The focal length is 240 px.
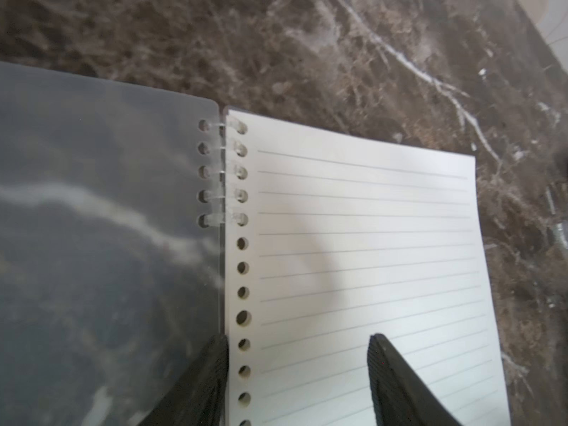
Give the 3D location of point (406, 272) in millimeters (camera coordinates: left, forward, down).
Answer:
(-73, 138, 33)

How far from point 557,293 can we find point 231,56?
315 millimetres

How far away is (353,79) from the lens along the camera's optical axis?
5.84 inches

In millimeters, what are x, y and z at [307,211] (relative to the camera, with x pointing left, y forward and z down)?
(-12, 121, 0)

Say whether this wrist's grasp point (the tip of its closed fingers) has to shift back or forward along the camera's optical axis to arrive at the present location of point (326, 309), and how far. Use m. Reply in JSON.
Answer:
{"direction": "forward", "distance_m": 0.021}

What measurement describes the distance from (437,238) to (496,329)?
0.08 meters

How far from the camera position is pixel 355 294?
0.405 ft

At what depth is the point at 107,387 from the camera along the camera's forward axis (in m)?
0.09

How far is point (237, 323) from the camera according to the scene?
0.10 m

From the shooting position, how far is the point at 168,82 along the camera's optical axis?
4.27 inches

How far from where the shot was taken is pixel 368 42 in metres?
0.16

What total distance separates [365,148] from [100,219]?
0.438 feet

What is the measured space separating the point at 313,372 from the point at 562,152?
0.34 meters

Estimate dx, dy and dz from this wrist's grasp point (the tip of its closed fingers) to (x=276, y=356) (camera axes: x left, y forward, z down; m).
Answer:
(0.008, 0.010, 0.008)

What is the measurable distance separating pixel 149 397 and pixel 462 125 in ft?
0.82

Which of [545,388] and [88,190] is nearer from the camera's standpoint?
[88,190]

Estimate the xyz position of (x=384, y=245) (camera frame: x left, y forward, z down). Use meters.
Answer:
(-0.059, 0.135, 0.018)

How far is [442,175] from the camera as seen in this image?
0.16 m

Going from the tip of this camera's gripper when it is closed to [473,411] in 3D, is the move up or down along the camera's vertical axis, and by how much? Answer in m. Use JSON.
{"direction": "down", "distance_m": 0.066}

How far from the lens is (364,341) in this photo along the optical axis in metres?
0.12

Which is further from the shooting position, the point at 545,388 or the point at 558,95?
the point at 558,95

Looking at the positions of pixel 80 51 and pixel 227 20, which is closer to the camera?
pixel 80 51

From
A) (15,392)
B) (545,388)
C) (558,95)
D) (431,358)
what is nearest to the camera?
(15,392)

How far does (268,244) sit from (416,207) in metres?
0.10

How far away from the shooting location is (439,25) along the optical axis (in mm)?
192

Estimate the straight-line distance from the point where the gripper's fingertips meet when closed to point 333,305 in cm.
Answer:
3.1

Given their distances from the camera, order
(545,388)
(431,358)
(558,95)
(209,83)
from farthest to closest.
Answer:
(558,95), (545,388), (431,358), (209,83)
